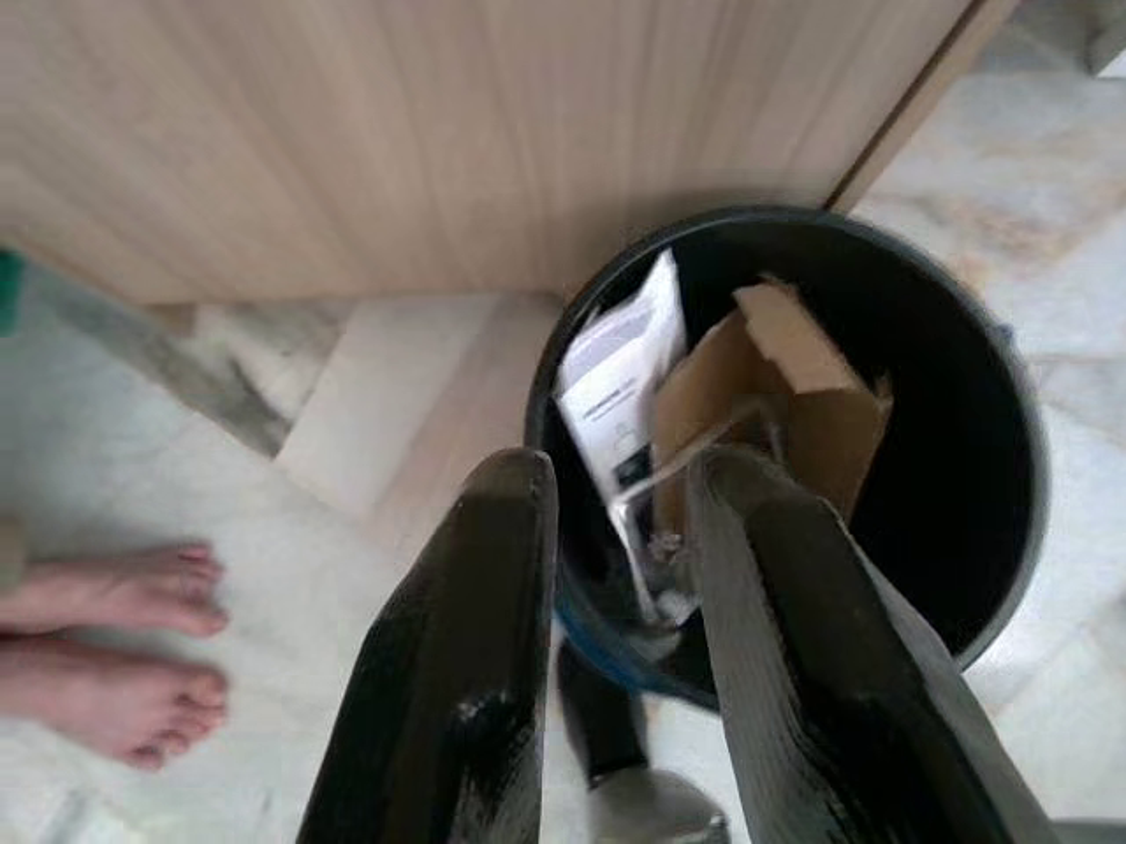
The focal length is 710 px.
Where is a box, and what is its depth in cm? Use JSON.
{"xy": [767, 350], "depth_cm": 43.4}
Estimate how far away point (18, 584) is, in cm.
56.2
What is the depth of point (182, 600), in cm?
64.3
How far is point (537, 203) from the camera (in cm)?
50.6
